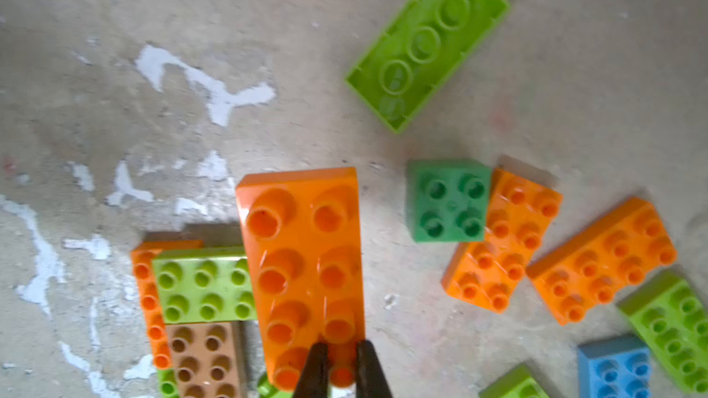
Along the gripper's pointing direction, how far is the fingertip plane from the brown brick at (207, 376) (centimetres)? Close to 3.6cm.
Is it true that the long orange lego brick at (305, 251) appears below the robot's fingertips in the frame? No.
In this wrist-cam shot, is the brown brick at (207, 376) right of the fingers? No.
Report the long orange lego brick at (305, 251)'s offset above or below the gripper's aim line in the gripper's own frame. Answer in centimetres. For the arm to point straight at the long orange lego brick at (305, 251), its up/down shift in the gripper's frame is 3.4cm up.
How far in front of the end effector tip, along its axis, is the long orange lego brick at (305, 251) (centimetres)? The long orange lego brick at (305, 251) is 0.5cm ahead.
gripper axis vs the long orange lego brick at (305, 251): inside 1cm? No.
